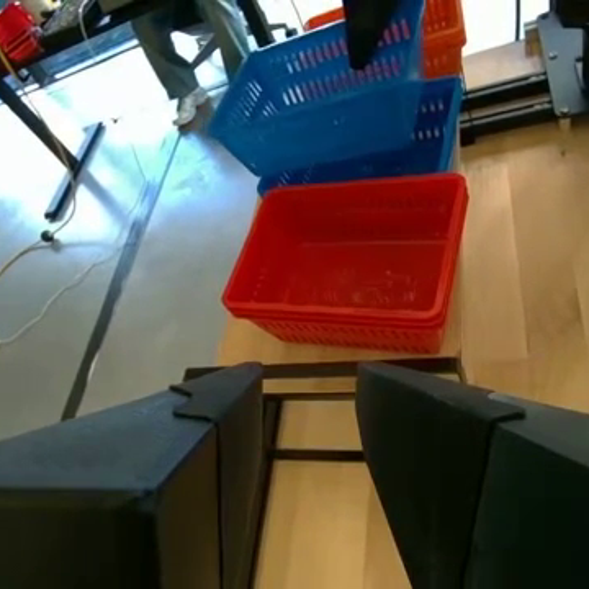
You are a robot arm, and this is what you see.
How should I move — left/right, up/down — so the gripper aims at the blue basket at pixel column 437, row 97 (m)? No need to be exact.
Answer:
right 0.13 m / up 0.06 m
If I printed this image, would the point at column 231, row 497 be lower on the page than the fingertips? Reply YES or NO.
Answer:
YES
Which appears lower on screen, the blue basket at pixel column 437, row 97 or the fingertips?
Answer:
the fingertips
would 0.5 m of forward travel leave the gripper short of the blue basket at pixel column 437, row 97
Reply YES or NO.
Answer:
NO
